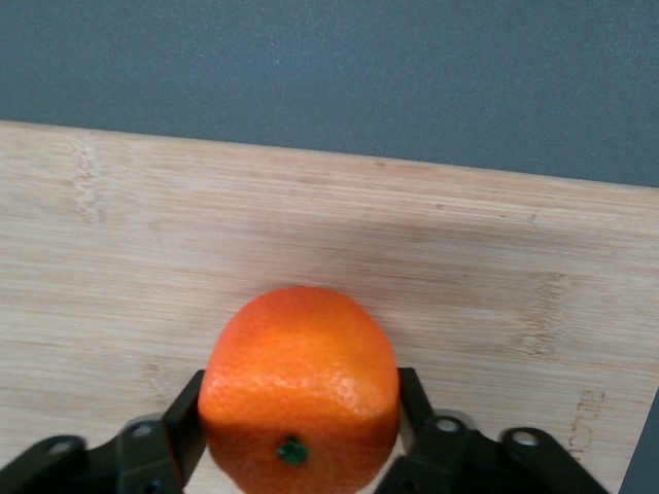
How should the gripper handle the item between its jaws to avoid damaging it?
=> It should hold the item gently but securely, as too much pressure could bruise it or split its skin.
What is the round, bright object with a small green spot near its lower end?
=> It is an orange citrus fruit, such as a mandarin or a tangerine.
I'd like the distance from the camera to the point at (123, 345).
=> Estimated at 6.7 inches.
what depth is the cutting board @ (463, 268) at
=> Depth: 6.1 inches.
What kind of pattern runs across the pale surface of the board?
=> Fine, streaky wood grain
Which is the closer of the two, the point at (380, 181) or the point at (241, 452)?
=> The point at (241, 452) is closer to the camera.
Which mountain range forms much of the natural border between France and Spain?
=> The Pyrenees form much of the natural border between France and Spain.
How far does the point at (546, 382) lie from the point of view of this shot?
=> Looks like 6.6 inches.
